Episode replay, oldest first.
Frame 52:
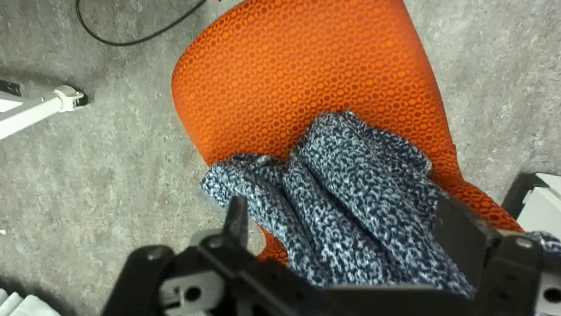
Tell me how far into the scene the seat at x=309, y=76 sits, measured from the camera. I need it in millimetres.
711 millimetres
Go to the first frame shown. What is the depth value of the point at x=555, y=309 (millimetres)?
115 millimetres
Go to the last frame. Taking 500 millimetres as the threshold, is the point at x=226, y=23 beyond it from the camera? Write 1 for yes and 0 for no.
1
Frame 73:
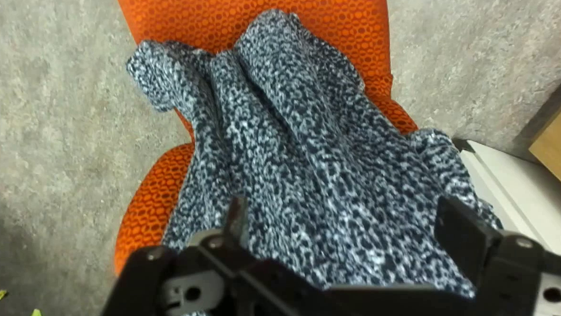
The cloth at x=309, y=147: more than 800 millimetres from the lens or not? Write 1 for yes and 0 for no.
0
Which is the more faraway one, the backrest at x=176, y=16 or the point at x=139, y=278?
the backrest at x=176, y=16
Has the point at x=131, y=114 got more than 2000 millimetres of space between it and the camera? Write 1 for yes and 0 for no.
0
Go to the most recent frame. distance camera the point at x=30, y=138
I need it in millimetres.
1542 millimetres
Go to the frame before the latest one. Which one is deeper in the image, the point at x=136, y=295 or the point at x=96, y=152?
the point at x=96, y=152
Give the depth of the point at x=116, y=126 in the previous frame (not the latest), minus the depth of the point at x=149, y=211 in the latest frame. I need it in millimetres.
867 millimetres
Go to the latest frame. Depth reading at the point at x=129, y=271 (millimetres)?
99 millimetres
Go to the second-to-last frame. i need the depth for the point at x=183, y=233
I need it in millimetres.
1587 millimetres
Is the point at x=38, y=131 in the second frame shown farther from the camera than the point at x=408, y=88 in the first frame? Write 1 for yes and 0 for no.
1
